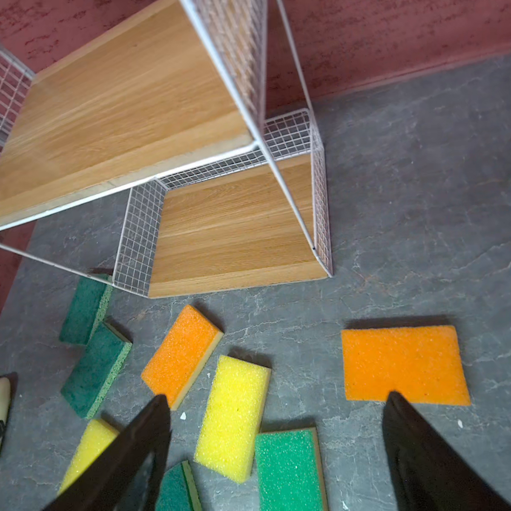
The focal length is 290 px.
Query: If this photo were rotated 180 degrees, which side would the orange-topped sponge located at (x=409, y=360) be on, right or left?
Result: Left
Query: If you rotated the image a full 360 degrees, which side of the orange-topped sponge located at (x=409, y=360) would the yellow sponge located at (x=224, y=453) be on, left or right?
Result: Left
